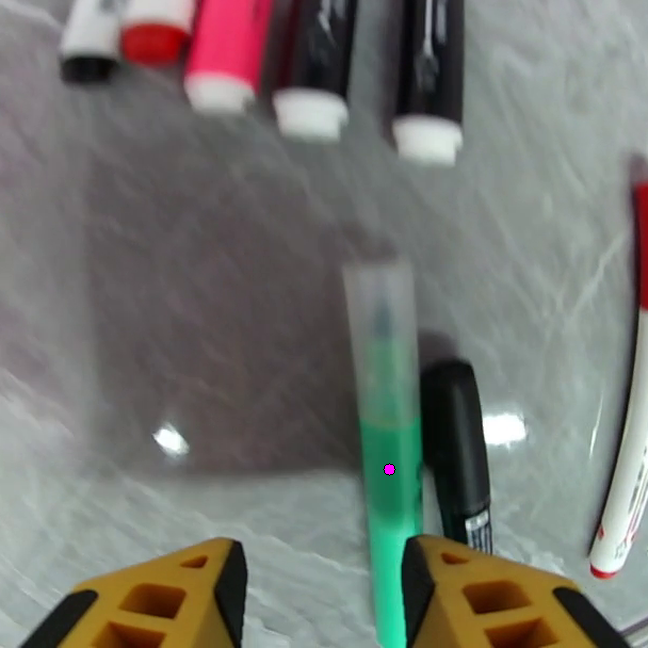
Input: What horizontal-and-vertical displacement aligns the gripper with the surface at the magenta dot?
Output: Right 1.2 cm, up 0.9 cm.
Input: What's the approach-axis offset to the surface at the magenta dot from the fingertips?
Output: 1.9 cm.
